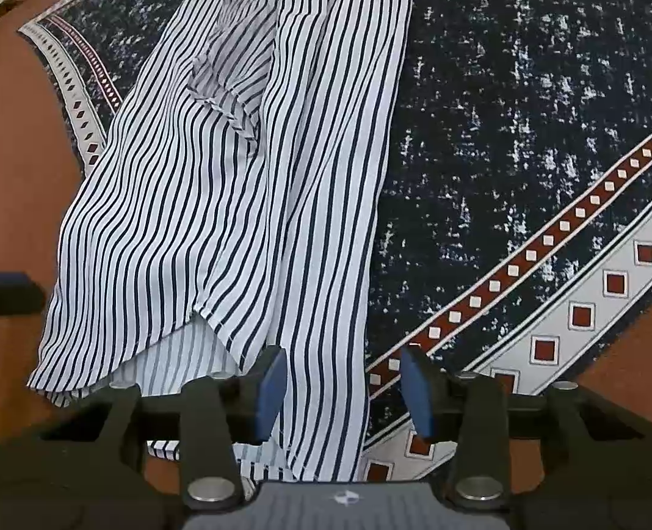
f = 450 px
What's the distance to point <30, 243> from the camera position? 296 millimeters.
In terms of depth, which comes first from the camera: point <399, 385> or point <287, 205>? Point <399, 385>.
Which has the larger depth value, point <21, 336> or point <340, 314>? Point <21, 336>.
